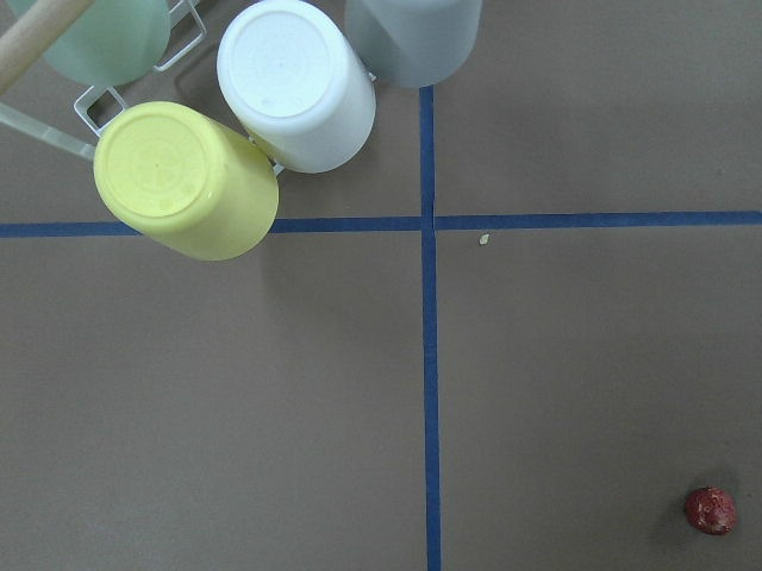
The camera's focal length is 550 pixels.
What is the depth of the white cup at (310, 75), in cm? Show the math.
Real size ≈ 5.8 cm
Edges: (240, 122), (350, 49)
Size in the image = √((350 - 240)² + (122 - 49)²) = 132 px
Distance = focal length · real size / size in the image = 550 · 5.8 / 132 = 24.2 cm
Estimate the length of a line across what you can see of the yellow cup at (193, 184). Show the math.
Real size ≈ 9.7 cm
Edges: (102, 139), (272, 224)
Size in the image = √((272 - 102)² + (224 - 139)²) = 190 px
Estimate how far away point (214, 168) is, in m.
0.24
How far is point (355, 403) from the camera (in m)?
0.39
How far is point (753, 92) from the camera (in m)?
0.39
